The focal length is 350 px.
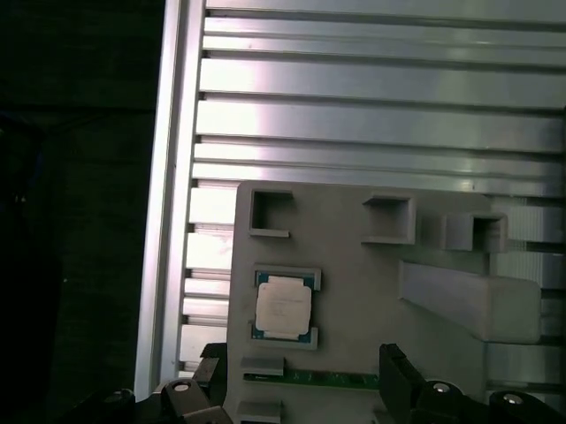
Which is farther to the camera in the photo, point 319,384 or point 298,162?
point 298,162

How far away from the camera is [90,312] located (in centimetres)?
114.0

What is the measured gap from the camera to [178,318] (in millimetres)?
304

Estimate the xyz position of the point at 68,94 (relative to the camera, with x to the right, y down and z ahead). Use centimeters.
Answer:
(-73.3, -41.9, 119.6)

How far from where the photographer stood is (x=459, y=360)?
0.290 meters

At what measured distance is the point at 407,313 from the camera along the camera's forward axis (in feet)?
0.961

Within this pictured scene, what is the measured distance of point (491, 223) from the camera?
0.269 metres

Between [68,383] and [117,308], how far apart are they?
28.2 cm

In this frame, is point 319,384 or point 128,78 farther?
point 128,78

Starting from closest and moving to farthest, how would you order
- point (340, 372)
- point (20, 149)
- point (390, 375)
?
point (390, 375) < point (340, 372) < point (20, 149)

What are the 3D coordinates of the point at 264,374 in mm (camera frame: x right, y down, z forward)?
(-13, 124, 272)

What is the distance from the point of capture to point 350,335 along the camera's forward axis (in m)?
0.292

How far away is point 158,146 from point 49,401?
1215mm

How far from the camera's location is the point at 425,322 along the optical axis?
29.3 cm

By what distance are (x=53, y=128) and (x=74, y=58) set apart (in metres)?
0.275

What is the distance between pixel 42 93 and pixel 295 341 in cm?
135.0

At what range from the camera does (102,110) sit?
3.748 feet

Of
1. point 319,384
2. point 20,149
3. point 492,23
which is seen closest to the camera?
point 319,384

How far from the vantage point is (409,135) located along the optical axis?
310 mm

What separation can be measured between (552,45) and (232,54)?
11.36 inches

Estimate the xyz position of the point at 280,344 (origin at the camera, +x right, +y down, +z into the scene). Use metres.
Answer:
(0.000, 0.103, 0.281)

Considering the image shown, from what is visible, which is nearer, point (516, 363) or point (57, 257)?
point (516, 363)

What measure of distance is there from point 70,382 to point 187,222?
3.728ft
